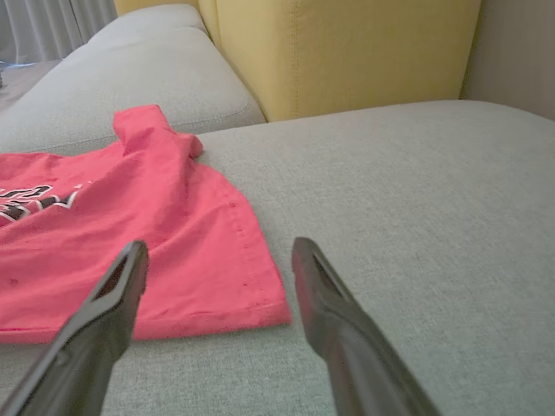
farthest of pixel <480, 263> and pixel <43, 371>:
Pixel <480, 263>.
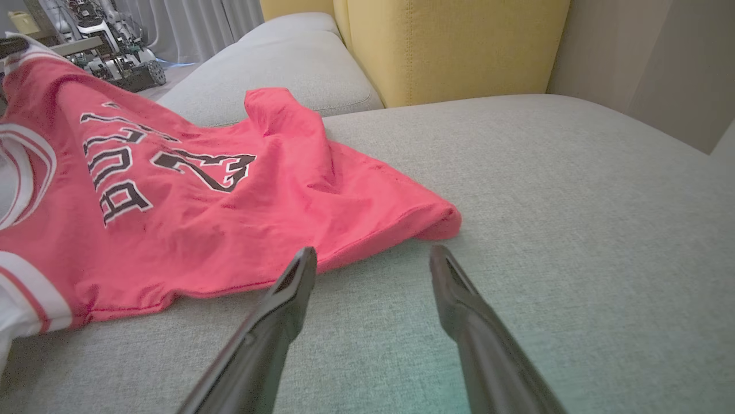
farthest of the yellow backrest seen at <459, 40> and pixel <159, 334>:
The yellow backrest seen at <459, 40>.
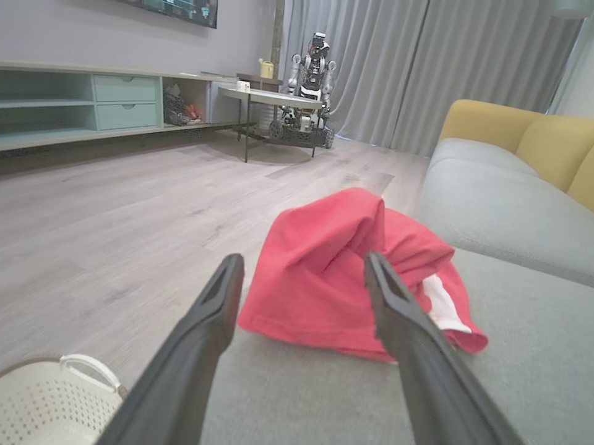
farthest of the small table seen at <270, 96> and pixel <271, 72>:
Pixel <271, 72>.
